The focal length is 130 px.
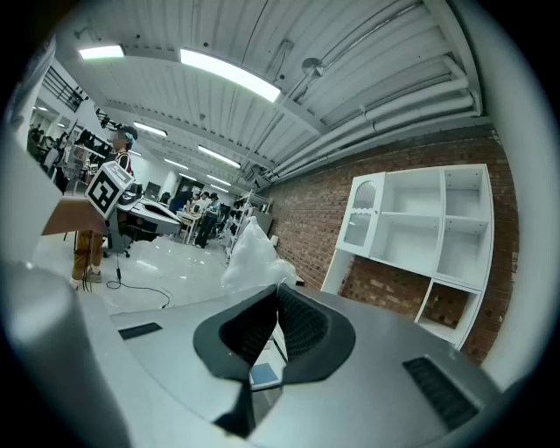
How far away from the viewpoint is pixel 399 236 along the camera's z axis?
0.820 m

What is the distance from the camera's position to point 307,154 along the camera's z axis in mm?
2099

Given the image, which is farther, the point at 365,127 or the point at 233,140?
the point at 233,140

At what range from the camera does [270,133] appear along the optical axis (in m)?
2.315

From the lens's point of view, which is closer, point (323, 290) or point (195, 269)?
point (323, 290)

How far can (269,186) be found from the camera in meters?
4.490

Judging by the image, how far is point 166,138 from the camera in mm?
3420

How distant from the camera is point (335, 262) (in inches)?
41.44

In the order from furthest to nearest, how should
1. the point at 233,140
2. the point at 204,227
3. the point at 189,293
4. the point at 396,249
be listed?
1. the point at 204,227
2. the point at 233,140
3. the point at 189,293
4. the point at 396,249

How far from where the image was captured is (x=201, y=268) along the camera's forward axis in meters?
2.365

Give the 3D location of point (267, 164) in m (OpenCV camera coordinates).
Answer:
(-0.337, -1.537, 3.415)

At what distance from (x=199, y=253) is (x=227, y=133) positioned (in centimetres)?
302.3

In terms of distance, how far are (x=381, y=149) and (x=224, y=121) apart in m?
2.813

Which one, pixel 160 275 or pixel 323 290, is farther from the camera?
pixel 160 275

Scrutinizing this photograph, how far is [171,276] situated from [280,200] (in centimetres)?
266.3

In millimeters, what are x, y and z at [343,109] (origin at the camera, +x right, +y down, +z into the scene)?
(817, -1428, 1313)

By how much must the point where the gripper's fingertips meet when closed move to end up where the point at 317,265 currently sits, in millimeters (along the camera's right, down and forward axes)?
(470, 501, 1457)

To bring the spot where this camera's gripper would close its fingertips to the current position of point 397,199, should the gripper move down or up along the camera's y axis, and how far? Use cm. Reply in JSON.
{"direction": "up", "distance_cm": 23.8}

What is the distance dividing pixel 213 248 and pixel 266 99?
13.335 feet

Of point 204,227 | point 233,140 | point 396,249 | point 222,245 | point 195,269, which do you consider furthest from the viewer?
point 222,245

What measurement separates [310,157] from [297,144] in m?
0.578

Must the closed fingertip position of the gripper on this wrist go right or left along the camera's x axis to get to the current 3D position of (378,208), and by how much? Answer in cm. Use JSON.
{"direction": "right", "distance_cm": 70.5}

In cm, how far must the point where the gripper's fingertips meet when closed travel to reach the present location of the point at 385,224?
110.3

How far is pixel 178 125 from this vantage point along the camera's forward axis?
2.338 m

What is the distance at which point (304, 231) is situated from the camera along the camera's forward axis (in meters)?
2.007

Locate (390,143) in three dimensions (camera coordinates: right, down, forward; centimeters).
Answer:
(124.0, -86.2, 110.3)

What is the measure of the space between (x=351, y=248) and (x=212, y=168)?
534.6 cm
